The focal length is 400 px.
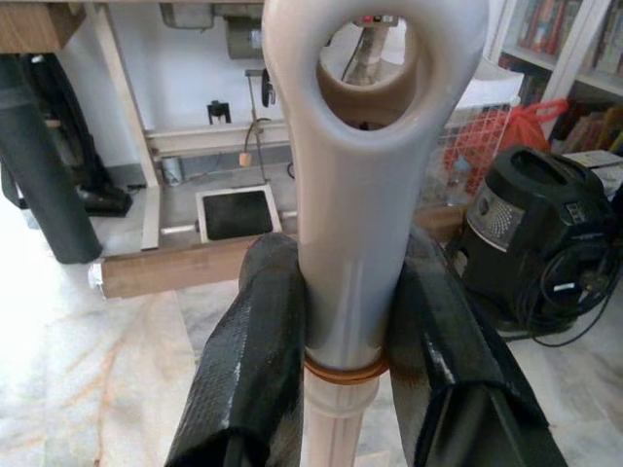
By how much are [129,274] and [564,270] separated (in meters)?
1.066

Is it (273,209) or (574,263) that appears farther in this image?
(273,209)

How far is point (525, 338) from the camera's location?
974 mm

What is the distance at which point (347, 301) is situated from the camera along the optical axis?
78mm

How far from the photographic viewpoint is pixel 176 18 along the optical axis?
89.4 centimetres

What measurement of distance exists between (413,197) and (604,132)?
5.481 feet

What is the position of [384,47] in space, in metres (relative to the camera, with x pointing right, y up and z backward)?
(0.220, 0.569, -1.218)

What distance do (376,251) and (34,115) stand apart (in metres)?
1.148

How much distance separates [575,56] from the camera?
1.371 m

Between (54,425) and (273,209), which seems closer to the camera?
(54,425)

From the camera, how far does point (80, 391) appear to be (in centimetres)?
89.2

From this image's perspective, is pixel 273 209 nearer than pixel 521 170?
No

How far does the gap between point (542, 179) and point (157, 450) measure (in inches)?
40.63

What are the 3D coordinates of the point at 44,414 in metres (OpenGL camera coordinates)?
(-0.579, -0.395, -0.852)

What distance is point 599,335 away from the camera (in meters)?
1.053

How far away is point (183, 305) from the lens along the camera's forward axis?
3.568 feet

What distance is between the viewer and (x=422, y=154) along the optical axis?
6.2cm

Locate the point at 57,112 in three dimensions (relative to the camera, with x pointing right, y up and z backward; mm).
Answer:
(-758, 354, -1173)

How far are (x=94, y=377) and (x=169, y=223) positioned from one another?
0.552 meters

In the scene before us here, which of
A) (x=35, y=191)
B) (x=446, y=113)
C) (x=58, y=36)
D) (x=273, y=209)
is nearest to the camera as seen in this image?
(x=446, y=113)

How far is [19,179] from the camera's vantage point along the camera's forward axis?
0.998 m

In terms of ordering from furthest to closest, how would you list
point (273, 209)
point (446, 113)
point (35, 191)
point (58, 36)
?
point (273, 209) > point (35, 191) > point (58, 36) > point (446, 113)

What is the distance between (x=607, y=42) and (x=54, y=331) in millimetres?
1953
